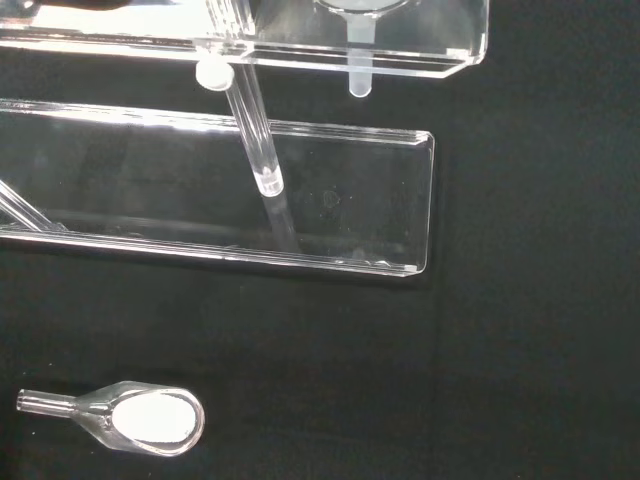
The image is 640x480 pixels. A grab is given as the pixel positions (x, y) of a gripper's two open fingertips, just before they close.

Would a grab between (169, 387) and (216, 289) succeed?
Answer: No

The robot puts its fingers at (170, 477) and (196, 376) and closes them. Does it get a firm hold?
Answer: Yes

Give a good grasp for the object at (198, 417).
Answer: [[95, 469], [124, 362]]

